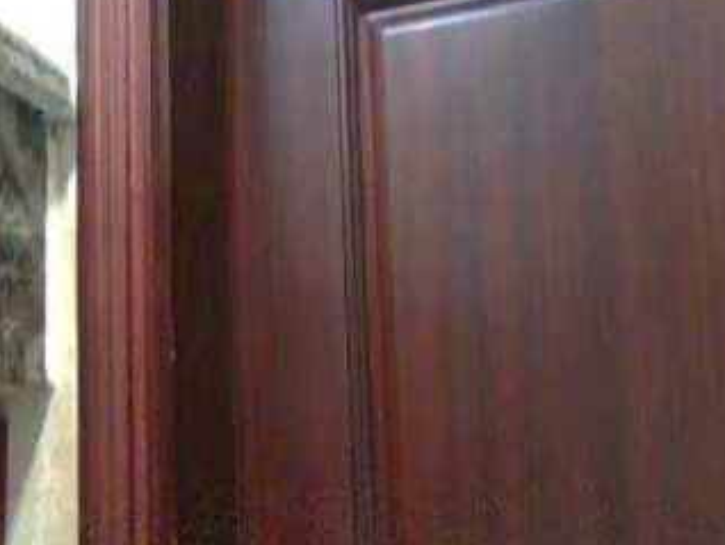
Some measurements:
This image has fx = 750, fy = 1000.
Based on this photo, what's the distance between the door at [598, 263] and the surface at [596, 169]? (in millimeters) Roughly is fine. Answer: About 68 millimeters
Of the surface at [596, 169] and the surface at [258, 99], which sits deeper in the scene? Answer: The surface at [258, 99]
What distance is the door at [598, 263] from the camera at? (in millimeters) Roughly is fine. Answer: About 673 millimeters
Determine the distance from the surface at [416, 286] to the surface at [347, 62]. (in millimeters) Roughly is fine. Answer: About 190 millimeters
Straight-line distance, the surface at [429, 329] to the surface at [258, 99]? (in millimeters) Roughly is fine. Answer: About 261 millimeters
